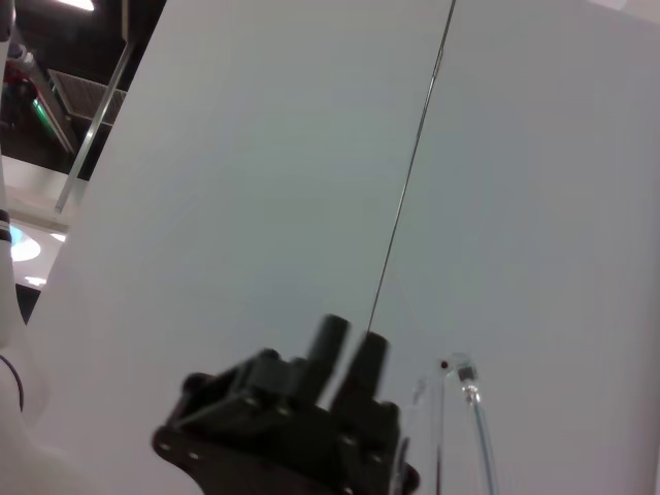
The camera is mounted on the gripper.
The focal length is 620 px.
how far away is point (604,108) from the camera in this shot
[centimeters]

89.5 cm

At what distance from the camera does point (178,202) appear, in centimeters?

80.7 cm

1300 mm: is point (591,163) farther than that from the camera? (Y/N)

N

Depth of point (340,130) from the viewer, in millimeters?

856 mm

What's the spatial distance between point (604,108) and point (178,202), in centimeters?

60.7 cm

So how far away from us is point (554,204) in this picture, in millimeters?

849 mm

